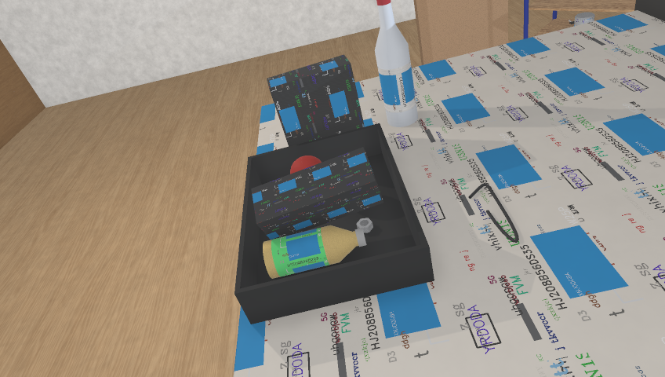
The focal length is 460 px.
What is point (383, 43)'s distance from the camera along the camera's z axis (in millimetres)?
1005

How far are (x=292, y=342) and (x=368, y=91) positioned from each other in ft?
2.70

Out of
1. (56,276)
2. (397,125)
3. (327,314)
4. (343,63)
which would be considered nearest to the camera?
(327,314)

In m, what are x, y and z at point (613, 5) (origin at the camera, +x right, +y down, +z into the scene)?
(1.120, -0.730, 1.824)

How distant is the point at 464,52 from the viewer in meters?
2.39

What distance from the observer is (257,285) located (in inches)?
27.26

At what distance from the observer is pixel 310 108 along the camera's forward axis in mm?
987

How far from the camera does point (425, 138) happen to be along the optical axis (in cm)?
104.7

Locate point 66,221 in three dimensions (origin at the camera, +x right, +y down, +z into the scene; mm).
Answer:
(-1415, 177, 2433)

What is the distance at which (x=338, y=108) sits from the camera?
39.39 inches

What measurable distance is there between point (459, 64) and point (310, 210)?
79.0cm

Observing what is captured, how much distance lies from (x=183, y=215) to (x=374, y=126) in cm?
149.7

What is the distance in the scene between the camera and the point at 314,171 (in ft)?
2.54

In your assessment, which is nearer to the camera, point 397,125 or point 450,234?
point 450,234

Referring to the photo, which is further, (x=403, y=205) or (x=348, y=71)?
(x=348, y=71)

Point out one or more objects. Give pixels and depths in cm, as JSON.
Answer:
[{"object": "nut", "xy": [366, 224], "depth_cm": 85.1}, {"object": "box", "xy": [317, 100], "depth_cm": 98.0}, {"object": "bottle", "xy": [394, 70], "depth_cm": 102.7}]

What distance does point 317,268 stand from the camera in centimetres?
79.4

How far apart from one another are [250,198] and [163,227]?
56.51 inches
